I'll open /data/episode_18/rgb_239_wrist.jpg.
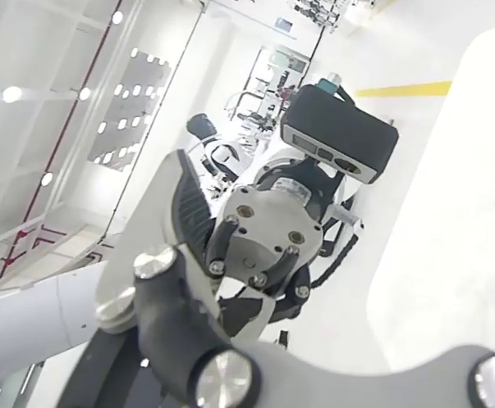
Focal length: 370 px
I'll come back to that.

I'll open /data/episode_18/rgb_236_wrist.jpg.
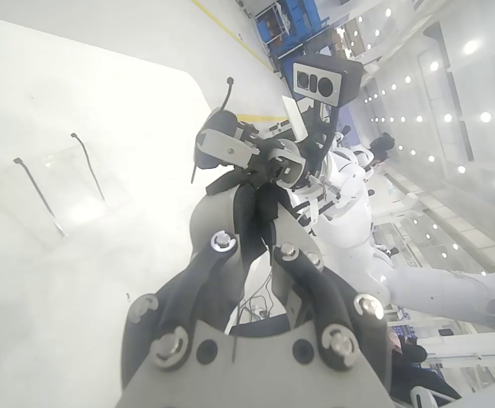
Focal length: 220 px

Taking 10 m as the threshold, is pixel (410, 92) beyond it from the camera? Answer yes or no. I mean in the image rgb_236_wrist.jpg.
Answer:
no
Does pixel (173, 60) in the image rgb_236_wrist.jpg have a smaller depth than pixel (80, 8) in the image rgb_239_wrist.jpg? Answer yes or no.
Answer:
yes
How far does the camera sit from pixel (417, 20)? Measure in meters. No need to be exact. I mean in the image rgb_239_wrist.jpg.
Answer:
2.9 m
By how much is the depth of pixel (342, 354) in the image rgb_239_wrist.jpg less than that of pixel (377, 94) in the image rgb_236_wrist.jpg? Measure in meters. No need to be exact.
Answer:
3.7 m
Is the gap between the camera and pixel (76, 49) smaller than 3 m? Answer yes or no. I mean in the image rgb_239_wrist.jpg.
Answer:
no
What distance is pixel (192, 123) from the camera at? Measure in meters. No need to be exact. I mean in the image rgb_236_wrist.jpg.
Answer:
0.6 m
